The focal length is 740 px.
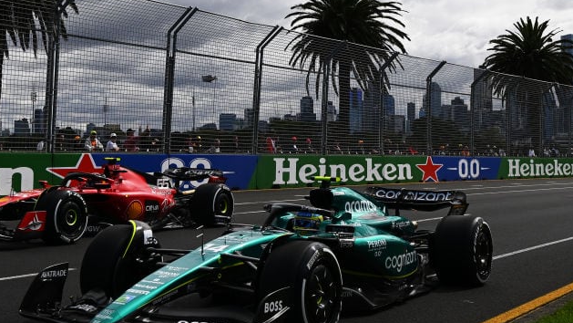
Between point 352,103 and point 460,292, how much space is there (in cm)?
1608

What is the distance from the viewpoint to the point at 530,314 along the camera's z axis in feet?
20.5

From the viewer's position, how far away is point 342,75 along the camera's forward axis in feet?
72.2

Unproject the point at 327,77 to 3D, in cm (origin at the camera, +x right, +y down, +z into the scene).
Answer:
(117, -242, 2138)

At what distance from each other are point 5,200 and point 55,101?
601 centimetres

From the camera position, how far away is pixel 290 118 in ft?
68.7

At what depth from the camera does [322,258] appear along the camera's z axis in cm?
510

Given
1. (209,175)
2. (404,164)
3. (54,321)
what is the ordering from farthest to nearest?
1. (404,164)
2. (209,175)
3. (54,321)

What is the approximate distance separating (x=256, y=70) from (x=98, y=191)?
33.6 feet

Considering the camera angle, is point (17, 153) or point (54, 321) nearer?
point (54, 321)

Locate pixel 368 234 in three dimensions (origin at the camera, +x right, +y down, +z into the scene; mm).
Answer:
(679, 600, 6299)

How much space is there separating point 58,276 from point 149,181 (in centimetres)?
645

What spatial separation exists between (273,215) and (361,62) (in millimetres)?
16862

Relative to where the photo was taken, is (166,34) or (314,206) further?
(166,34)

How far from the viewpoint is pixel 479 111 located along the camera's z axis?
29202 millimetres

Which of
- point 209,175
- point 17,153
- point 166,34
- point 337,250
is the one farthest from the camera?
point 166,34

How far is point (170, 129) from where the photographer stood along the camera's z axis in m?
17.4

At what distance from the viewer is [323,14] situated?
132 feet

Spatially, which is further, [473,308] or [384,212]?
[384,212]

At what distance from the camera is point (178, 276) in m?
4.80

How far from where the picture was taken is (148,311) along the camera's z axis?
14.9 ft

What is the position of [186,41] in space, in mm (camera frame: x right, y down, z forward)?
(-2382, -2848, 17497)

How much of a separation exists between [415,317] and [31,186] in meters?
10.4
